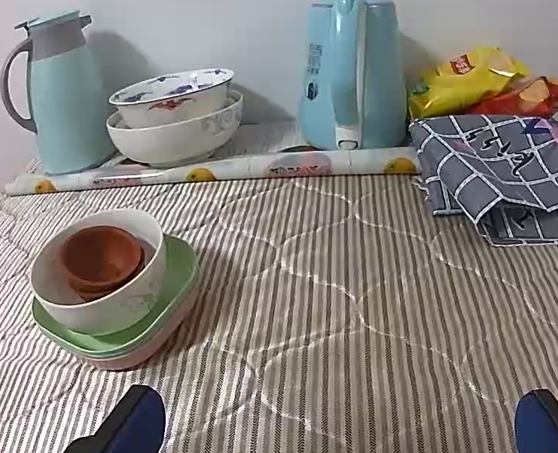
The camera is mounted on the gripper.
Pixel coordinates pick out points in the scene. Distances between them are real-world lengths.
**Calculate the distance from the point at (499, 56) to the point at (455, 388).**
The straight-line distance between the point at (499, 56) and the point at (455, 388) is 47.6 cm.

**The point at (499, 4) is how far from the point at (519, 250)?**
The vector from the point at (519, 250) to the point at (499, 4) has a length of 42.6 cm.

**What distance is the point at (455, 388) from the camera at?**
The estimated depth of the point at (455, 388) from the camera is 30.0 cm.

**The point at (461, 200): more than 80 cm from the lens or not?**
No

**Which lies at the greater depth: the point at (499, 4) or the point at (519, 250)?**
Of the point at (499, 4) and the point at (519, 250), the more remote from the camera is the point at (499, 4).

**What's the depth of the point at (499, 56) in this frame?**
Looking through the camera, the point at (499, 56) is about 56.2 cm away.

